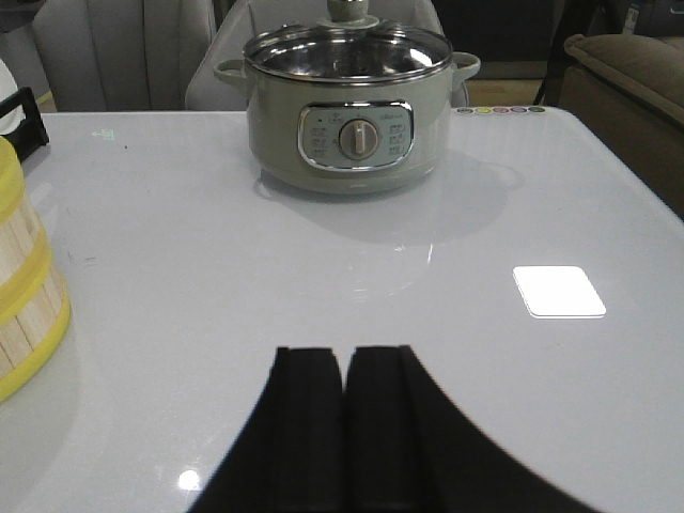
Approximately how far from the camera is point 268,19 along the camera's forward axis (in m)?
0.940

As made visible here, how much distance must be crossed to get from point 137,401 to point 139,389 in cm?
1.0

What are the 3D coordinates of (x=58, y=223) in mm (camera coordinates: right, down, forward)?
(-301, -22, 569)

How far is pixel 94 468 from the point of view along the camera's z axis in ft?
1.088

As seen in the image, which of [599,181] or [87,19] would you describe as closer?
[599,181]

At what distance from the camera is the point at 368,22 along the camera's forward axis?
1.914 ft

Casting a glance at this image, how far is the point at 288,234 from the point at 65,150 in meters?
0.383

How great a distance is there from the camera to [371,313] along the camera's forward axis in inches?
17.19

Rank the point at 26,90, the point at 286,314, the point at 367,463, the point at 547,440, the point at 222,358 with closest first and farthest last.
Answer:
the point at 367,463, the point at 547,440, the point at 222,358, the point at 286,314, the point at 26,90

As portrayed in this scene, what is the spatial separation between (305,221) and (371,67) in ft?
0.590

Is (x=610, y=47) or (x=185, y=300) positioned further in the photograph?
(x=610, y=47)

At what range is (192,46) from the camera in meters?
1.323

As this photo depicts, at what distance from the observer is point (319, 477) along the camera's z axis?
7.9cm

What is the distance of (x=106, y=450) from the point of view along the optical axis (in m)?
0.342

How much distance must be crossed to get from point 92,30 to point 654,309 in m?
1.464

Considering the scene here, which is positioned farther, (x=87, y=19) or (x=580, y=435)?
(x=87, y=19)

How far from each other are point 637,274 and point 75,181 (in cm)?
62.8

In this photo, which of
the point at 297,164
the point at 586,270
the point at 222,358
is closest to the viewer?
the point at 222,358

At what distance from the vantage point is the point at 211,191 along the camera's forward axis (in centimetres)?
62.5

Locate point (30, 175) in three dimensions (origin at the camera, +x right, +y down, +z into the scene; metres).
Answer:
(-0.384, -0.085, 0.662)

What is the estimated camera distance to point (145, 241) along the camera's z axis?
54.1 centimetres

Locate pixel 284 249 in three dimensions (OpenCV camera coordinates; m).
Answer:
(-0.053, 0.005, 0.523)

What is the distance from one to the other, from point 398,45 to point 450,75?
0.070m
